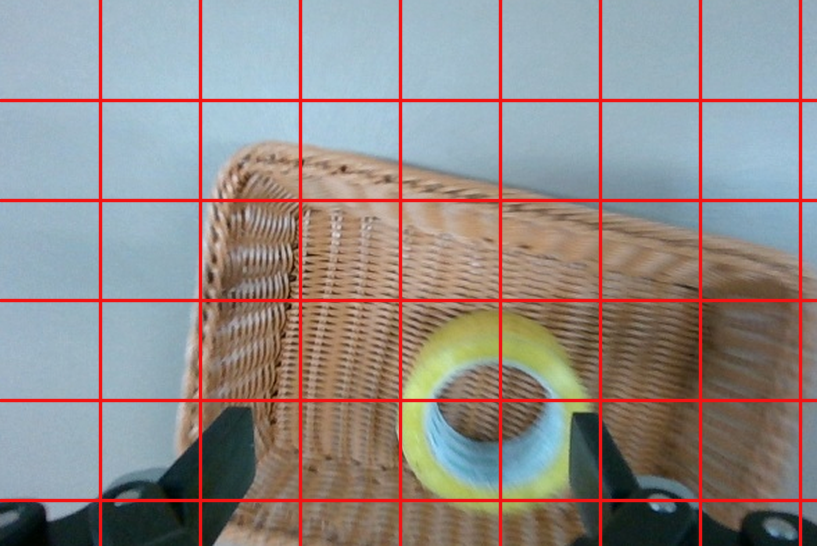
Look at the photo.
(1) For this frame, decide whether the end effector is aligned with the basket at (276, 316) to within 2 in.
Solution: no
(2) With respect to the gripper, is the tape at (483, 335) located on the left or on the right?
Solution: Right, that's it.
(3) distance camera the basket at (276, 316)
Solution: 14.2 in or so.
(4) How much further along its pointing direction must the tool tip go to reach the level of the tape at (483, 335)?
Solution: Around 5.9 in to go.
